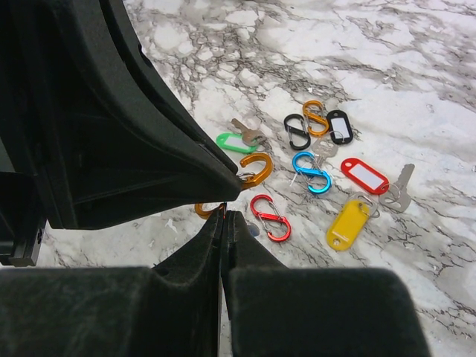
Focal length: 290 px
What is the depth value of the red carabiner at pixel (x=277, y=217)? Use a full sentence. The camera sees the red carabiner at pixel (x=277, y=217) at a depth of 267 millimetres.
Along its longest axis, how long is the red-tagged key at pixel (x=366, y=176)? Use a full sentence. The estimate for the length of the red-tagged key at pixel (x=366, y=176) is 48 millimetres.
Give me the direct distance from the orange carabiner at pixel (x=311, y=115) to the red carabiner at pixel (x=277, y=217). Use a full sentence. distance from the orange carabiner at pixel (x=311, y=115) to the red carabiner at pixel (x=277, y=217) is roughly 126 millimetres
